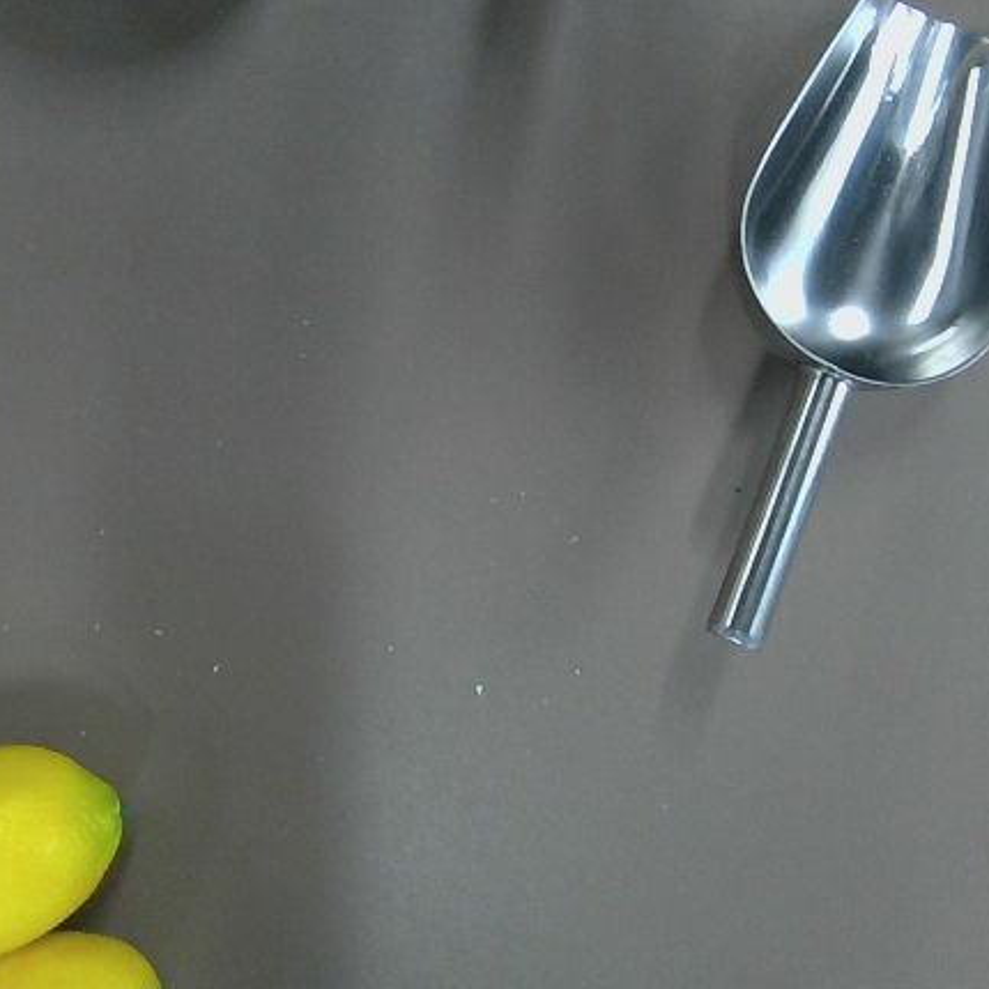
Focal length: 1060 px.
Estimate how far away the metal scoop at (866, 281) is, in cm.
37.8
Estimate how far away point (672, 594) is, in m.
0.396
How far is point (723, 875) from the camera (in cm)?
40.1
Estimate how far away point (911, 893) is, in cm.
40.4
